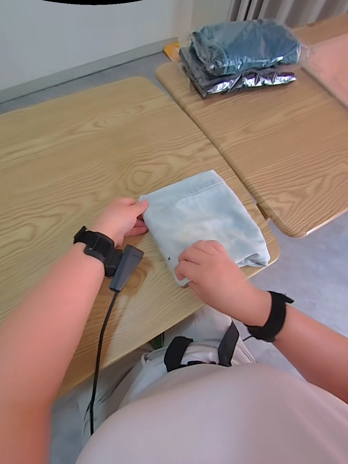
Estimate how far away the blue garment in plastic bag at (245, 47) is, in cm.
50.4
